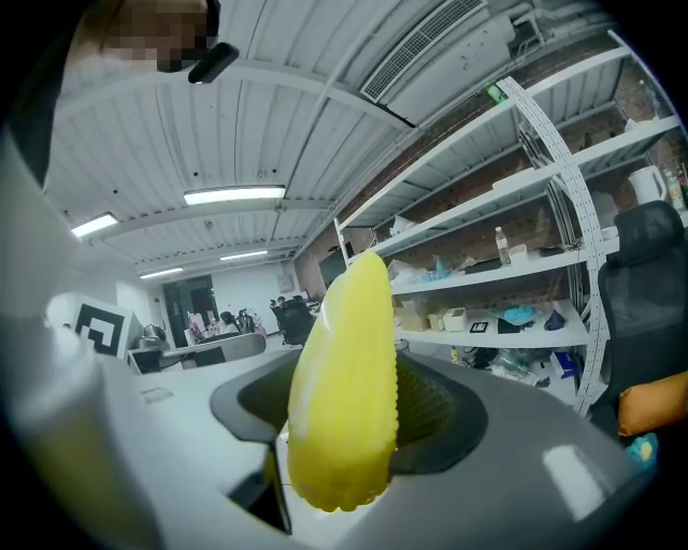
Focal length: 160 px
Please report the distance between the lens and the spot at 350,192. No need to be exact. 228cm
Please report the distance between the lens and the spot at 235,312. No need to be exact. 437cm
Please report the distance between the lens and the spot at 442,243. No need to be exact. 148cm
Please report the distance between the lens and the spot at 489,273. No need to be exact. 71cm
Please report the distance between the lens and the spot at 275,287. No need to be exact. 515cm
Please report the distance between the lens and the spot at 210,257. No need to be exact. 326cm
